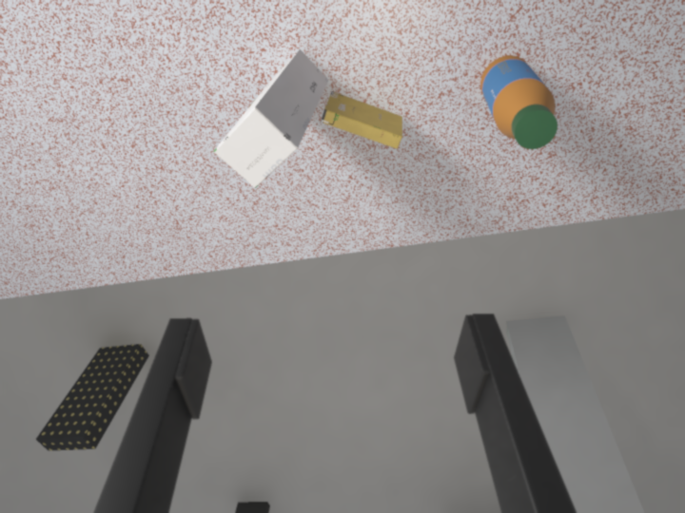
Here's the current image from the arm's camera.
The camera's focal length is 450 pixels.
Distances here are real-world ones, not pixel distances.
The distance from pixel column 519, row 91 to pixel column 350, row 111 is 152 mm.
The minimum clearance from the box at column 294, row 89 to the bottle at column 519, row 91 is 147 mm.
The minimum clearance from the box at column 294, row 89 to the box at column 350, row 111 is 10 mm.
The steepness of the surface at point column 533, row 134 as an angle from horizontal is 0°.
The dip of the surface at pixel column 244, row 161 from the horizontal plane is 0°.
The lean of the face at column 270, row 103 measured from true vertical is 0°.
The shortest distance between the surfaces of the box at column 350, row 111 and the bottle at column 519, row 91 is 79 mm.
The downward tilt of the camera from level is 53°.
